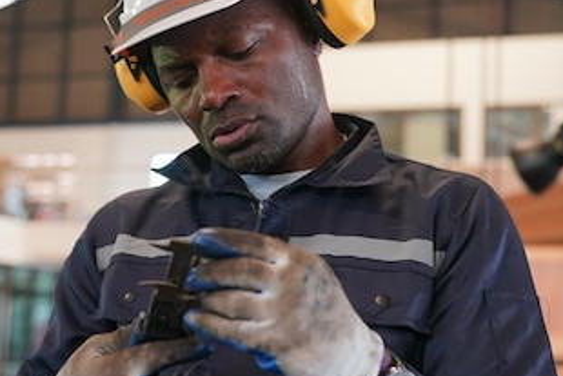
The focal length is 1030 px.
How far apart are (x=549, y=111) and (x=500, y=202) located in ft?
41.6

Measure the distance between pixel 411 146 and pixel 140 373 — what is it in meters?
13.0

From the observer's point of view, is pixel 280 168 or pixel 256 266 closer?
pixel 256 266

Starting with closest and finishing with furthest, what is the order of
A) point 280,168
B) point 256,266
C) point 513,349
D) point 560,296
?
1. point 256,266
2. point 513,349
3. point 280,168
4. point 560,296

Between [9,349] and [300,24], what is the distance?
1564 cm

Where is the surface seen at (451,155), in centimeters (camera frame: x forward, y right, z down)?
(1348, 221, -43)

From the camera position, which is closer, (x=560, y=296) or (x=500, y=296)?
(x=500, y=296)

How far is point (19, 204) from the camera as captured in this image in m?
15.9

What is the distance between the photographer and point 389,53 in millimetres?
13459

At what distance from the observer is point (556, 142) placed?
439cm

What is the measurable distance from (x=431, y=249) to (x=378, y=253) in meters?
0.06

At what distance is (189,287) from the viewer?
97 cm

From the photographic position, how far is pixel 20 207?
1586cm

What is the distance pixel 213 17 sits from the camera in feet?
4.50

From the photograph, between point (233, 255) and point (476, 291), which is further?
point (476, 291)

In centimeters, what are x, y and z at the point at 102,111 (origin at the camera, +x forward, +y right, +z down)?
(1897, -333, -142)

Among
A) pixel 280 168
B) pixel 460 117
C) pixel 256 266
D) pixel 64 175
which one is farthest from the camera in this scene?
pixel 64 175

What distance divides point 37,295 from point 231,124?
1598 cm

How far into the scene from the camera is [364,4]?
57.9 inches

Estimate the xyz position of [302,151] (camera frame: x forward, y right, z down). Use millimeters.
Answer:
(1440, 29, -51)

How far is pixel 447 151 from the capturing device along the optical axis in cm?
1374

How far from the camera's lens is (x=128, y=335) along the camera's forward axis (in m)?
1.12

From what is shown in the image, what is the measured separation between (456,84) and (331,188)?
40.4 feet
